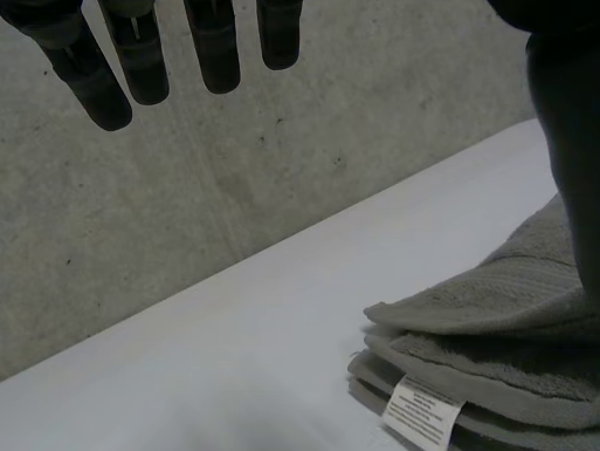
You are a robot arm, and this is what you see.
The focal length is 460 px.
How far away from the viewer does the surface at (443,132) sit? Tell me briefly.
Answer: Roughly 84.4 cm from the viewpoint.
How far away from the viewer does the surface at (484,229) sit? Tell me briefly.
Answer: Roughly 46.4 cm from the viewpoint.
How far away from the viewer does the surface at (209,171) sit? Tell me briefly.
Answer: Roughly 64.8 cm from the viewpoint.
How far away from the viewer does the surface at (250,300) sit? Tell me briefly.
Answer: Roughly 50.2 cm from the viewpoint.
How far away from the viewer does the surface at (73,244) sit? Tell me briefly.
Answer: Roughly 57.0 cm from the viewpoint.
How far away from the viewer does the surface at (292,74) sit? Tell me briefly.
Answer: Roughly 69.8 cm from the viewpoint.
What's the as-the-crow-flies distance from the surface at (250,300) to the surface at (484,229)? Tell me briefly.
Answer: ~25.5 cm
